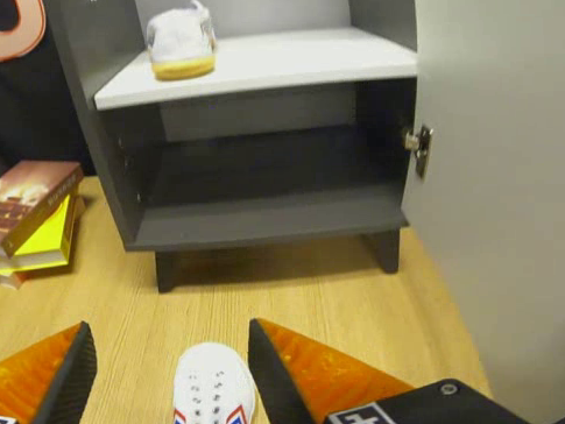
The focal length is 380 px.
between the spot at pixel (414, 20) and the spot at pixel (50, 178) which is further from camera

the spot at pixel (50, 178)

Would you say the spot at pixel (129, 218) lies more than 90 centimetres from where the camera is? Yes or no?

no

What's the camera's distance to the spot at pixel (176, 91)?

31.2 centimetres

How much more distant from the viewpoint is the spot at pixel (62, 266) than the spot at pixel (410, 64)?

22.1 centimetres

